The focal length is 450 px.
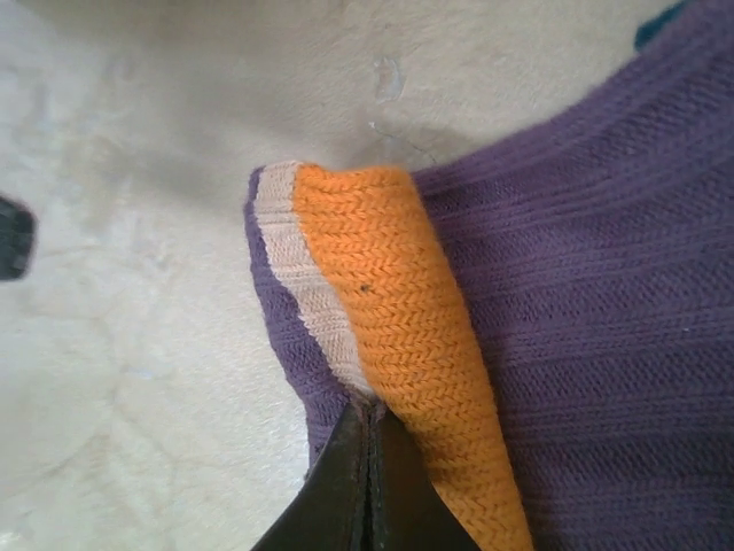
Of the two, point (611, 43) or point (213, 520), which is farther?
point (213, 520)

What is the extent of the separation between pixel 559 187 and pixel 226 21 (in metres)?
0.14

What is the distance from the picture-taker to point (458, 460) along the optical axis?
0.248ft

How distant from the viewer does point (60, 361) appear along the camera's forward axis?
198 millimetres

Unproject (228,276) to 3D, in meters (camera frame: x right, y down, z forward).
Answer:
(-0.044, 0.001, 0.146)

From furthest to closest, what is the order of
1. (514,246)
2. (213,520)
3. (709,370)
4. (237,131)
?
(237,131)
(213,520)
(514,246)
(709,370)

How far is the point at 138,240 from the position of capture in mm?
178

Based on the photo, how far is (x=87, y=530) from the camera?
167 millimetres

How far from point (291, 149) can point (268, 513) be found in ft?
0.35

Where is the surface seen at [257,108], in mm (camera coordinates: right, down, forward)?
(-36, -55, 151)

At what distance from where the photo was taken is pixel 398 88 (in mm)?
121

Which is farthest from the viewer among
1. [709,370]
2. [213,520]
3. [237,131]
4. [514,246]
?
[237,131]

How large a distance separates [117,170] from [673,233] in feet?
0.67

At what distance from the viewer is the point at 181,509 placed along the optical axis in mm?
142

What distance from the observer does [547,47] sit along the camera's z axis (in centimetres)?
10.1

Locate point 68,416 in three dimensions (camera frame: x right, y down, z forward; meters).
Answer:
(-0.124, 0.060, 0.187)

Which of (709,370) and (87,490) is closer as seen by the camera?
(709,370)

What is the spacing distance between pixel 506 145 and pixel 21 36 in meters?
0.34

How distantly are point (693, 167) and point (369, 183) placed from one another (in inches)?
2.23

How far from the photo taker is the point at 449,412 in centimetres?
7.6

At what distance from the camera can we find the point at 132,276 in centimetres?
17.7

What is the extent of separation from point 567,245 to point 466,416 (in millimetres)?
38

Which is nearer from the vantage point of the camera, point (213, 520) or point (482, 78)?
point (482, 78)
